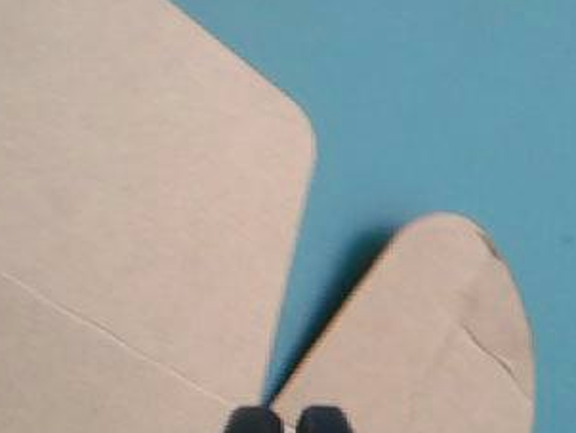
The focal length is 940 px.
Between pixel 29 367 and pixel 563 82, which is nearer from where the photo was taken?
pixel 29 367

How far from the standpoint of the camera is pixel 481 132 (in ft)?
1.138

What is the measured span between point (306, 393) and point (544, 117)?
14.0cm

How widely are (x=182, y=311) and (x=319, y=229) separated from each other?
0.181ft

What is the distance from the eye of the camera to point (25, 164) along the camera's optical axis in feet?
0.930

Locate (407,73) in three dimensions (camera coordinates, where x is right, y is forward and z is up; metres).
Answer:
(0.042, 0.337, 0.051)

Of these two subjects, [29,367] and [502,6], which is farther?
[502,6]

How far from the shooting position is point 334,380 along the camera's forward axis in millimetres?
316

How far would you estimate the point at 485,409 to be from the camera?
337mm

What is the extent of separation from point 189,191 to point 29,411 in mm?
83

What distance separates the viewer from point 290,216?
1.033 ft

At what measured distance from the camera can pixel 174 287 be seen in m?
0.298

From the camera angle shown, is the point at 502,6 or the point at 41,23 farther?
the point at 502,6

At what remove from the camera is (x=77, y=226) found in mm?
288

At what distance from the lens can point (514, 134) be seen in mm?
352

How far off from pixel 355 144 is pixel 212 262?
6.7 centimetres

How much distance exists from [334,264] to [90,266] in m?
0.083

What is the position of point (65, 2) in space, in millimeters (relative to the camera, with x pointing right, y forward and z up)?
(-69, 292, 66)

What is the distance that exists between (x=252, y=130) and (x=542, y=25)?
0.417ft

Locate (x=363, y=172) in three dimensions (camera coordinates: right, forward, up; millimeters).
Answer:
(26, 327, 15)

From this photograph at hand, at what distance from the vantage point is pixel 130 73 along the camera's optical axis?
0.298 metres
